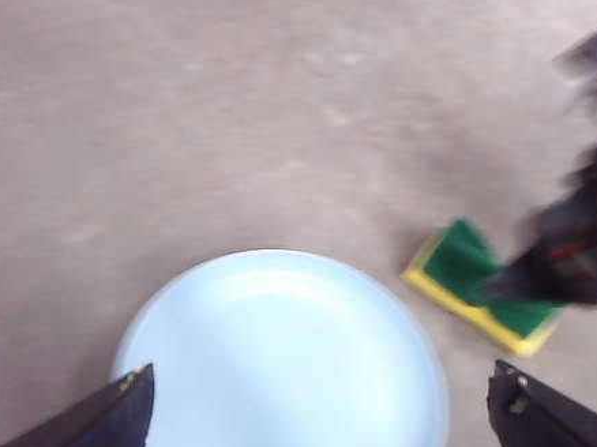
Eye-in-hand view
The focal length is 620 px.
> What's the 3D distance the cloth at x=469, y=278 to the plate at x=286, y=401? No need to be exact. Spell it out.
Sixteen centimetres
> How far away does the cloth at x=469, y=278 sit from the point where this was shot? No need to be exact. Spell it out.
Forty-five centimetres
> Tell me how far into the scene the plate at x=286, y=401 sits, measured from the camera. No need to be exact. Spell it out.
Forty centimetres
